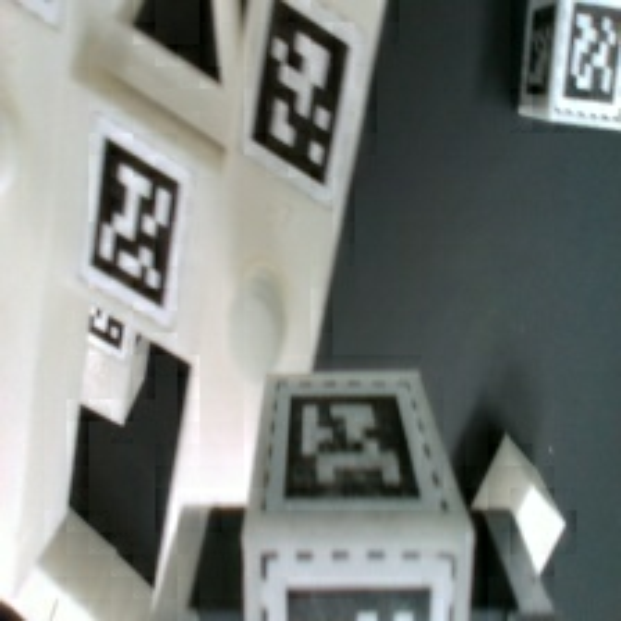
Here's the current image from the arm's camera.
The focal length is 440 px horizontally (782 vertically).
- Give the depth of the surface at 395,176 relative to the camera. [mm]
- I'd estimate 208 mm.
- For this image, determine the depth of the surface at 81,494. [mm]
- It's about 238 mm away.
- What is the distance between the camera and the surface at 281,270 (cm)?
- Estimated at 11.3 cm.
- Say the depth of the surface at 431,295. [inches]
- Roughly 8.5 in from the viewpoint.
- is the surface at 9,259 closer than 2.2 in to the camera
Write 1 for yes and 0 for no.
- 0
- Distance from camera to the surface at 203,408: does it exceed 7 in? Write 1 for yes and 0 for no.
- 0
